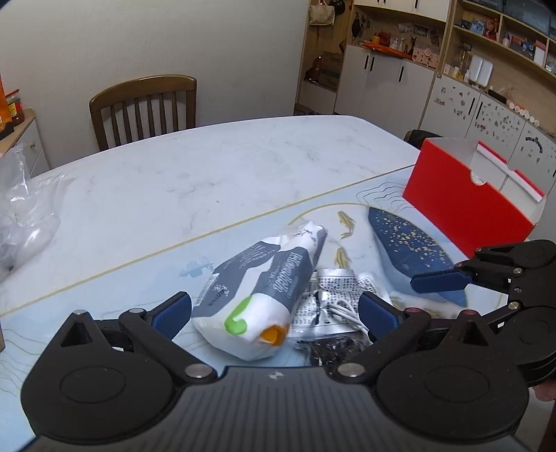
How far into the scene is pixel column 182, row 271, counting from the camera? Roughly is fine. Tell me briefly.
25 cm, roughly.

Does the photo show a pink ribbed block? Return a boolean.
false

